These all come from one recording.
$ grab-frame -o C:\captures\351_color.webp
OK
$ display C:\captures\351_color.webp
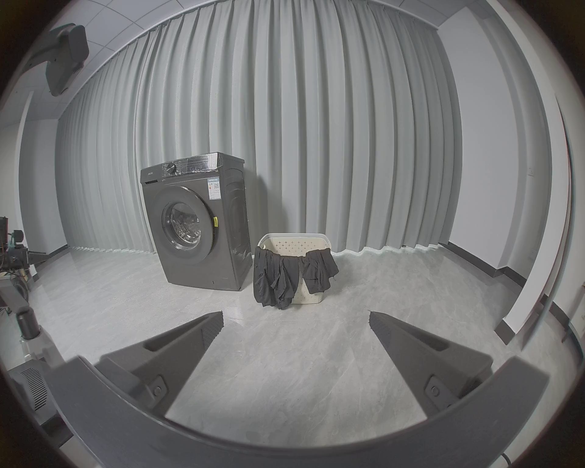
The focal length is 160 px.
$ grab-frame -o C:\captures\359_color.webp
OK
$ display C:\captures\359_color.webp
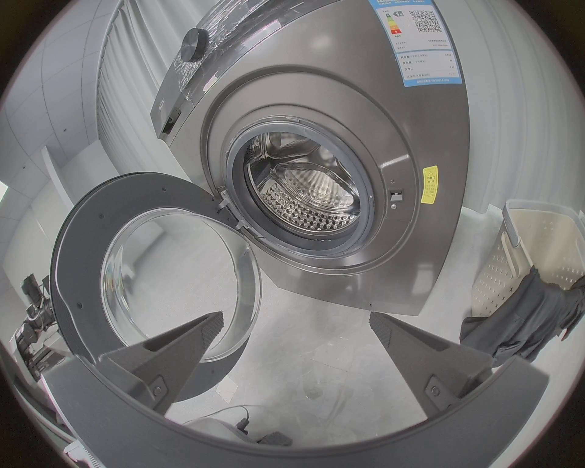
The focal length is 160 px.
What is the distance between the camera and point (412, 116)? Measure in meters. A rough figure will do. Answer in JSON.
{"result_m": 0.12}

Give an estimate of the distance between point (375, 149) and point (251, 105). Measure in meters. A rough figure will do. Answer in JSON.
{"result_m": 0.18}

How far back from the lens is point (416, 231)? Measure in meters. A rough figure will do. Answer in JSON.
{"result_m": 0.21}

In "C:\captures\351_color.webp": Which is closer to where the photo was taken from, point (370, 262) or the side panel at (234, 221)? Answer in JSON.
{"result": "side panel at (234, 221)"}

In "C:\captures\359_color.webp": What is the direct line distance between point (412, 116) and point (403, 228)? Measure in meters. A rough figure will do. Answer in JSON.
{"result_m": 0.16}

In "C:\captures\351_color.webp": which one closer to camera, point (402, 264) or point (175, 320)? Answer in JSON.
{"result": "point (175, 320)"}

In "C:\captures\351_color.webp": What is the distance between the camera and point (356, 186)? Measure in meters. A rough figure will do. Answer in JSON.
{"result_m": 1.27}

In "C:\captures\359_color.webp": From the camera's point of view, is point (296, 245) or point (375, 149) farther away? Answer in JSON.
{"result": "point (296, 245)"}

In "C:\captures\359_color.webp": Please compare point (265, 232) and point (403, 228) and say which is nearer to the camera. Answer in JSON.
{"result": "point (403, 228)"}

